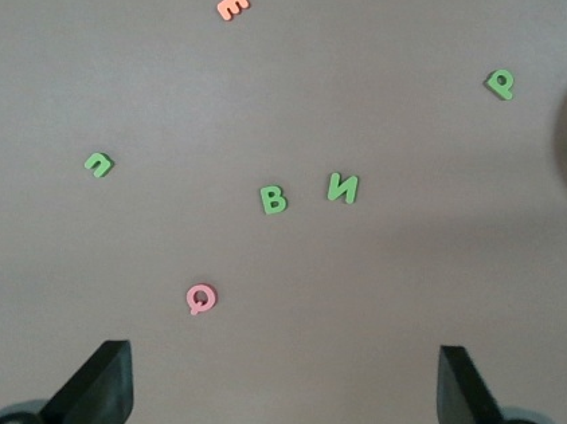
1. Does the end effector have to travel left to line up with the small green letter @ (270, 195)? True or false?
True.
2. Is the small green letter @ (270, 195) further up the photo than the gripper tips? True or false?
True.
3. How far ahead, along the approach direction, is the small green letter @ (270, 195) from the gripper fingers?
About 43.5 centimetres.
